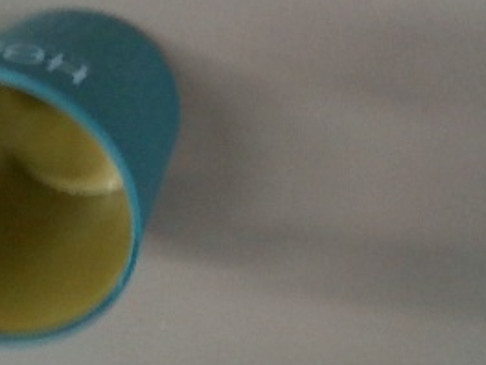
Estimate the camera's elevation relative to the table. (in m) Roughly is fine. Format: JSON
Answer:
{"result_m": 0.26}
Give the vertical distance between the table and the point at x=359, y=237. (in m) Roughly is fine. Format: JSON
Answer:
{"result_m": 0.00}
